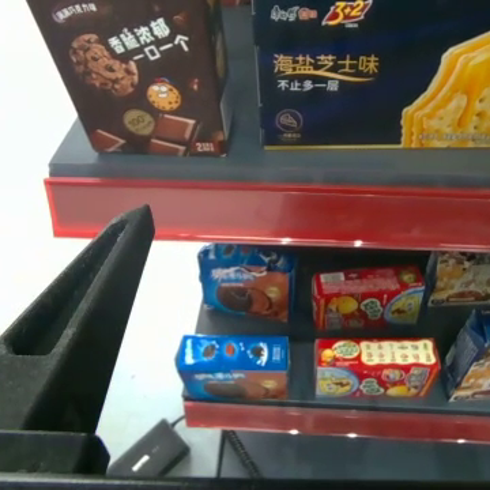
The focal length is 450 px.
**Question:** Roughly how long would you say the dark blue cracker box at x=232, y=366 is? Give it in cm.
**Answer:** About 13.2 cm

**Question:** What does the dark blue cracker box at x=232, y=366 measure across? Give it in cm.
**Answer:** About 8.2 cm

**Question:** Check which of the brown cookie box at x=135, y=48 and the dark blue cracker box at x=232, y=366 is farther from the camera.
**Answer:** The dark blue cracker box

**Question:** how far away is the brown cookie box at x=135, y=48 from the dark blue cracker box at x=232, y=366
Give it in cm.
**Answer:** About 38.6 cm

